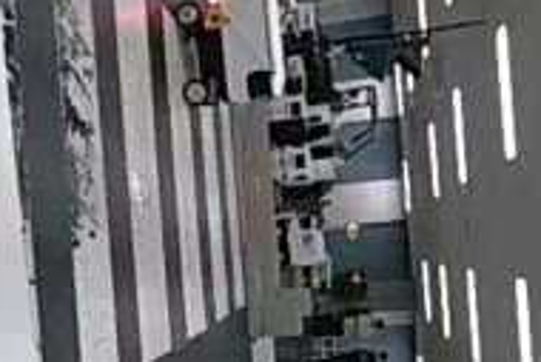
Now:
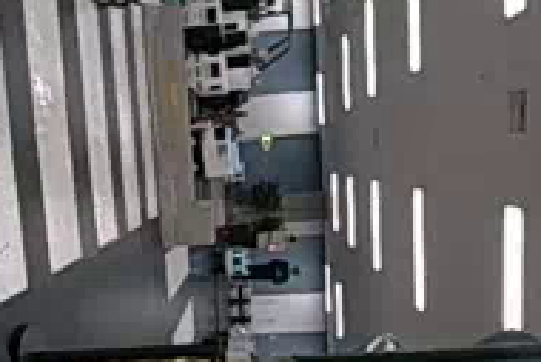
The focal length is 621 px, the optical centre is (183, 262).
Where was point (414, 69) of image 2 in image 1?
[509, 156]
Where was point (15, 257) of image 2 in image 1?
[109, 351]
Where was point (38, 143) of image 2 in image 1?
[133, 237]
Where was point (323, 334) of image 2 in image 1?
out of view
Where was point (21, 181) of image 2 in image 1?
[116, 274]
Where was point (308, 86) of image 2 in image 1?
[394, 174]
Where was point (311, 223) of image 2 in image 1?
[401, 313]
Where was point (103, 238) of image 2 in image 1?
[193, 329]
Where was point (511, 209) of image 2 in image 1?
out of view
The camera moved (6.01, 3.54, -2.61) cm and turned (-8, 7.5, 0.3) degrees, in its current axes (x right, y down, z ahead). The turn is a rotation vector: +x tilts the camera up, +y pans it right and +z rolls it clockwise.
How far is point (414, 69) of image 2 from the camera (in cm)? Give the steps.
Match in image 1: (509, 156)
Lens distortion: small
With the camera's turn undone = (509, 156) rotated by (8, -7.5, -0.3) degrees = (419, 71)
Parallax in x = 419 - 414 = 5 px, too small to triangulate
Depth by eye ≈ 614.5 cm
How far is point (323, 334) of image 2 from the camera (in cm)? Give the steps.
Match in image 1: out of view, so can't triangulate
Depth by eye ≈ 1513.9 cm
